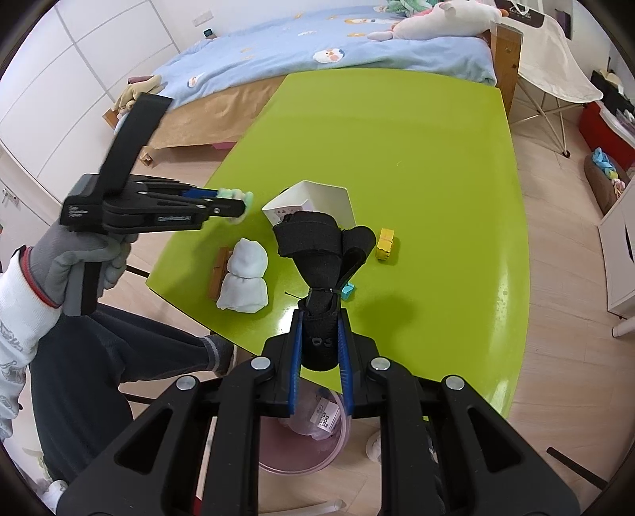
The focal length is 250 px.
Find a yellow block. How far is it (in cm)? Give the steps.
Pixel: (385, 243)
Edges: (380, 260), (389, 229)
Size in pixels = sqrt((389 - 380)^2 + (260 - 229)^2) = 32 px
True size ≈ 2.9 cm
Depth = focal length * true size / size in pixels = 250 * 2.9 / 32 = 22.7 cm
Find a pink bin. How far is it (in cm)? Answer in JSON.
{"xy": [306, 449], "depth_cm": 39.4}
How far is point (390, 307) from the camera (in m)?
0.200
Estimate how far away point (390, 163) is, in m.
0.275
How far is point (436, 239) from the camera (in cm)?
21.8
